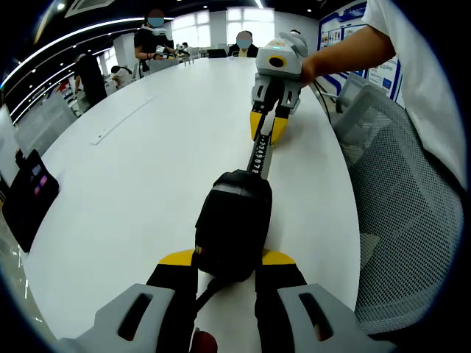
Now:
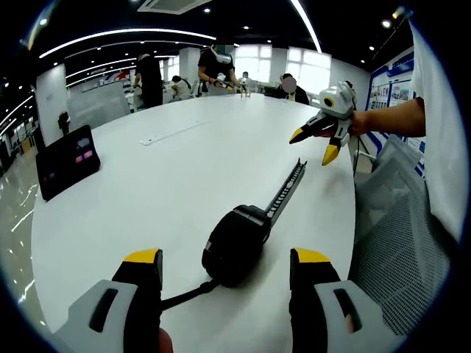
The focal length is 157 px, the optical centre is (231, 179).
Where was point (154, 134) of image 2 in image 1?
[102, 129]
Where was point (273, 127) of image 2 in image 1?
[226, 84]
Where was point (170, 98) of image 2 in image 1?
[113, 89]
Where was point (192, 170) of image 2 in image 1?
[151, 152]
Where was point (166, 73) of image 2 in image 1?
[105, 68]
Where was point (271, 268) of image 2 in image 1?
[278, 237]
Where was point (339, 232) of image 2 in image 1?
[332, 177]
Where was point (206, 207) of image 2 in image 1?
[179, 190]
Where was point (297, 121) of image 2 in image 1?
[250, 76]
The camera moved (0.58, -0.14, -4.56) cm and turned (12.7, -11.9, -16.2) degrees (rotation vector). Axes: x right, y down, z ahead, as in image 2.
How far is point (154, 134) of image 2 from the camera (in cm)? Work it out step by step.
In image 1: (102, 129)
Lens distortion: too large to triangulate
Depth ≈ 52.1 cm
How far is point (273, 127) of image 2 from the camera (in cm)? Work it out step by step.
In image 1: (226, 84)
Lens distortion: too large to triangulate
Depth ≈ 65.1 cm
